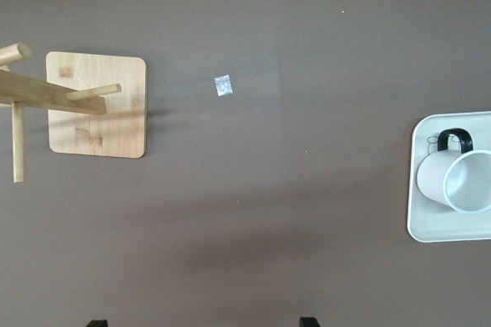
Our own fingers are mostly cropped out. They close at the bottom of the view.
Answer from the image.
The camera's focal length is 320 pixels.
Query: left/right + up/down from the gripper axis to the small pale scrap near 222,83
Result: 0.3 cm to the right and 22.5 cm up.
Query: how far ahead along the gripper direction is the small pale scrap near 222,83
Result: 37.9 cm.
